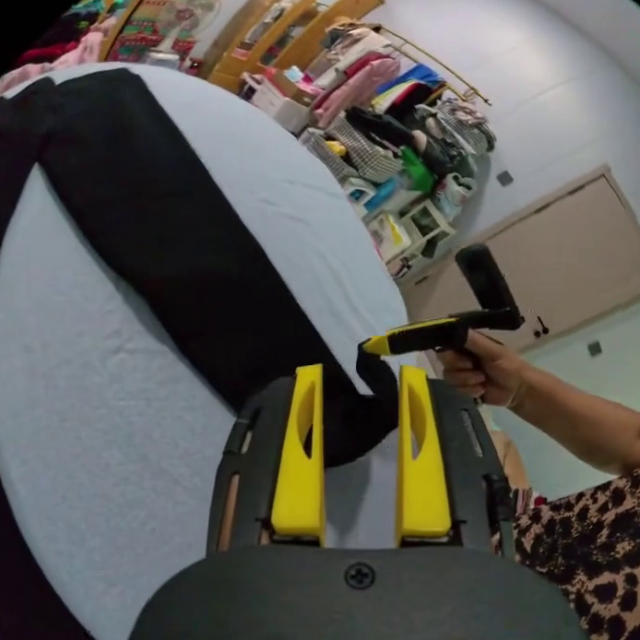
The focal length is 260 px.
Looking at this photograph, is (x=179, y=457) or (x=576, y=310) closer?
(x=179, y=457)

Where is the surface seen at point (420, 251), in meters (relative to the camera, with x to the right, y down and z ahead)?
(0.829, -0.607, 2.086)

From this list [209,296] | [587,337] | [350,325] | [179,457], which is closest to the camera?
[179,457]

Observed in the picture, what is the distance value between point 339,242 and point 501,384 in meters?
0.389

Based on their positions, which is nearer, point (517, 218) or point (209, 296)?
point (209, 296)

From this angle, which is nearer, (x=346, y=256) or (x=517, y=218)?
(x=346, y=256)

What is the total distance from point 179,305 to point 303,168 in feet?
1.642

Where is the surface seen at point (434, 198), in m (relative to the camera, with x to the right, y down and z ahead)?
(0.840, -0.976, 1.812)

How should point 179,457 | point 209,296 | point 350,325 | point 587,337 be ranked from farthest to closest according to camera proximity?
point 587,337
point 350,325
point 209,296
point 179,457

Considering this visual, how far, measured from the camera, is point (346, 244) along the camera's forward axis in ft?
1.753

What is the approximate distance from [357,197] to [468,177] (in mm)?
932

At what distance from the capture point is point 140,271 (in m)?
0.239

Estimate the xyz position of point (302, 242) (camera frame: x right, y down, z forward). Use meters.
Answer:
(-0.032, -0.133, 0.442)

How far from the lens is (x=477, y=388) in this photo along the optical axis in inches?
10.87

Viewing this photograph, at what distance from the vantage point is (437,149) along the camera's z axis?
5.063 feet

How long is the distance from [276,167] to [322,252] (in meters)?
0.233

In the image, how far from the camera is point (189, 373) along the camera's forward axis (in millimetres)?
233

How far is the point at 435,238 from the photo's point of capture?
1989 mm

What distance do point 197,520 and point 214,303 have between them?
213mm

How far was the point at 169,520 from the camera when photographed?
0.154 meters

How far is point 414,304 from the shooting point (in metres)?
2.485

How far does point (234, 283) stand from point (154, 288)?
9.3 centimetres

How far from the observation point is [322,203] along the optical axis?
0.560m
